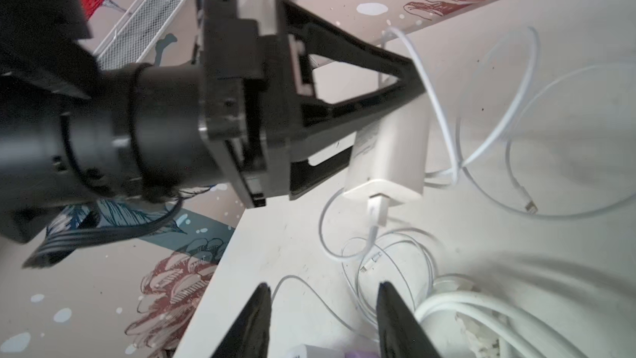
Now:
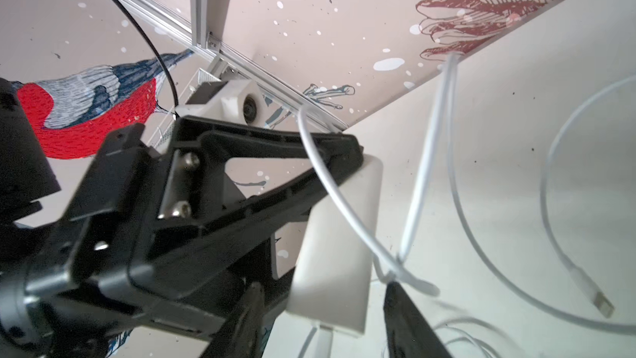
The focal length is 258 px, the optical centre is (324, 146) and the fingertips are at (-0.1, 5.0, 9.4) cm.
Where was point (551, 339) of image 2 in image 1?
[466, 240]
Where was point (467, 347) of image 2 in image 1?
[406, 246]
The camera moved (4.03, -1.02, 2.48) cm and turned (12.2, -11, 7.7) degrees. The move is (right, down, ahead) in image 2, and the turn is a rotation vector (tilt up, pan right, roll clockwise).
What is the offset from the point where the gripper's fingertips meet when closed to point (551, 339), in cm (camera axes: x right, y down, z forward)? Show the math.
Match in image 1: (466, 240)
Lens distortion: small
Without the rotation = (466, 240) rotated by (-12.2, 11, -7.7) degrees = (581, 300)
Parallax in y = 300 − 339 = -39 px
Pixels from centre = 300 − 146 = 154 px
Depth = (focal length × move down − pixels from centre × move ahead) ÷ parallax = (258 × (-1.02) − 154 × 2.48) ÷ (-39) = (-263.16 − 381.92) ÷ (-39) = -645.08 ÷ (-39) = 16.5 cm
Right of the camera ≈ 14.6 cm
Down from the camera ≈ 11.6 cm
Offset = (right, down, depth) − fingertips = (14.6, 11.6, 16.5) − (-0.1, 5.0, 9.4) = (14.7, 6.6, 7.1) cm
Between the fingers? no
